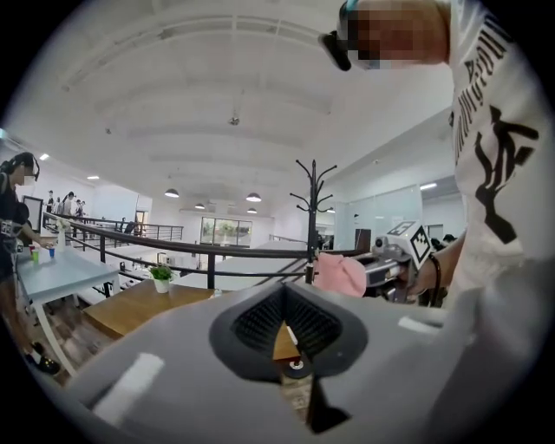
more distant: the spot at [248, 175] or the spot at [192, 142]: spot at [248, 175]
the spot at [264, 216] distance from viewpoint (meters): 7.2
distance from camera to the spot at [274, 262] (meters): 2.6
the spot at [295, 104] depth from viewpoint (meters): 2.0
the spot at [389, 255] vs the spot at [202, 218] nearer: spot at [389, 255]
